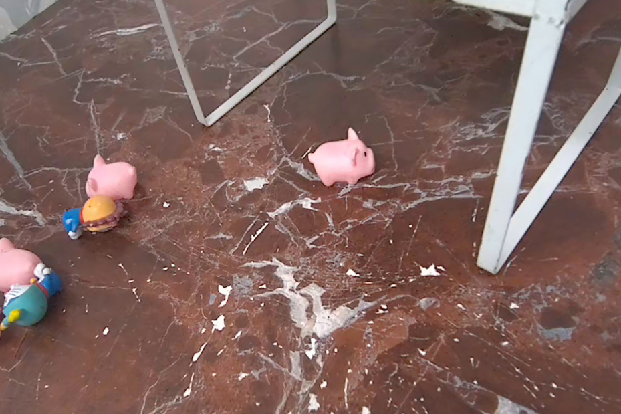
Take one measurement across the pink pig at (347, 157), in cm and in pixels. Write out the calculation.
Actual size ~ 4.1 cm
Opposite edges: (318, 175), (367, 147)
Size in the image = sqrt((367 - 318)**2 + (175 - 147)**2) = 56 px
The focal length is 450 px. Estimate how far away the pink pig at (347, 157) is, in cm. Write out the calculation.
Depth = focal length * actual size / size in the image = 450 * 4.1 / 56 = 32.9 cm
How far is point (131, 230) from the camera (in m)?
0.377
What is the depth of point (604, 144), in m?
0.329
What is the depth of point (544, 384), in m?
0.240
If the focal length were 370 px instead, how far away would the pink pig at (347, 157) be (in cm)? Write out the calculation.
Depth = focal length * actual size / size in the image = 370 * 4.1 / 56 = 27.1 cm
